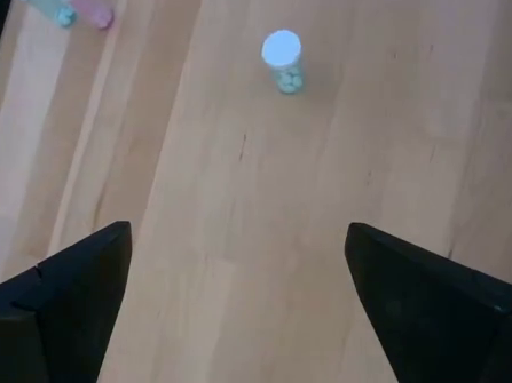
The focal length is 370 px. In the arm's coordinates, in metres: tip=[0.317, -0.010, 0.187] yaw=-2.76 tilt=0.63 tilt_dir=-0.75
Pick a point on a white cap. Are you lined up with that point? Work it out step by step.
White cap: at (283, 46)
Spot straight below the gripper: (292, 254)
Offset right in the image ~ 0.008 m, ignoring height (the point only appears left of the landing spot because of the viewpoint)
Offset up in the image ~ 0.140 m
Image right, in the arm's axes = (cos(yaw), sin(yaw)) = (cos(-2.76), sin(-2.76)) = (-0.928, -0.372)
Image up, in the arm's axes = (-sin(yaw), cos(yaw)) = (0.372, -0.928)
Move = offset right * image right + offset up * image up = 0.008 * (-0.928, -0.372) + 0.140 * (0.372, -0.928) = (0.045, -0.133) m
Goal = tip + move = (0.317, -0.010) + (0.045, -0.133) = (0.362, -0.143) m
Length of the move = sqrt(0.045**2 + (-0.133)**2) = 0.140 m
Lined up (within 0.02 m)? 0.140 >= 0.02, so no
